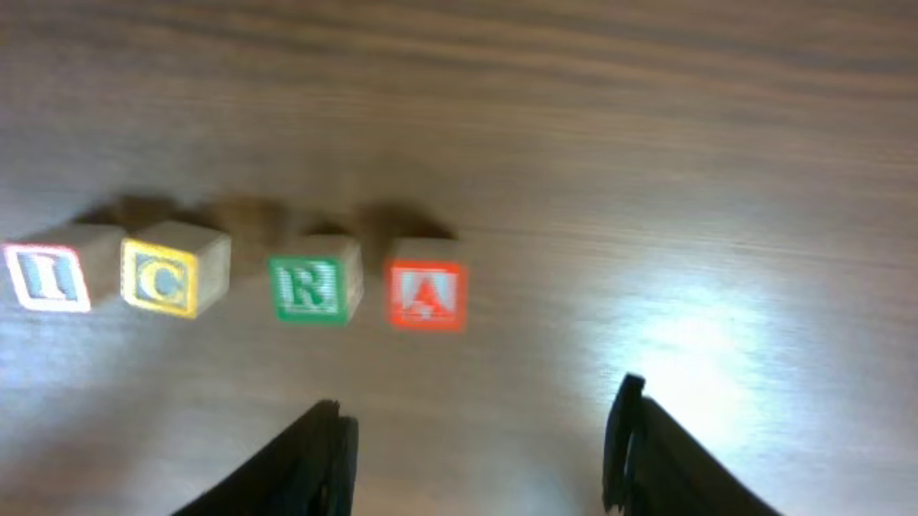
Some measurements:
Measured against the claw, the block located at x=62, y=260 lies left.
For the fingertips to be even with the cube located at x=317, y=271, the arm must advance 9.9 centimeters.
Only counting the approach direction, the block located at x=62, y=260 is forward of the fingertip plane by 10.2 centimeters.
